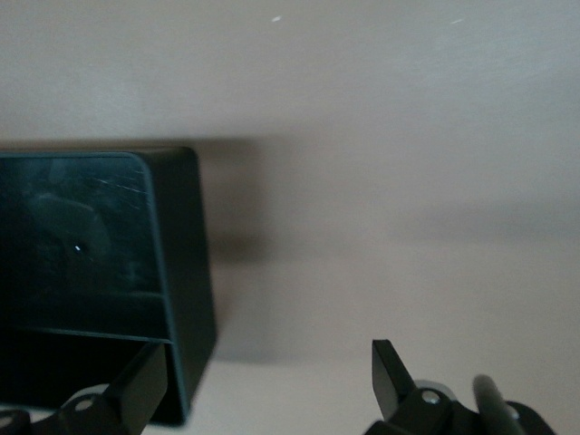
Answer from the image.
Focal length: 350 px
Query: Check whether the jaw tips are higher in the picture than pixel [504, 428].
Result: Yes.
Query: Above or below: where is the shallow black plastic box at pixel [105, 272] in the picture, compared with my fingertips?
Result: Above.
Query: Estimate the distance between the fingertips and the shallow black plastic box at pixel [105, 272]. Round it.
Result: 28 centimeters.
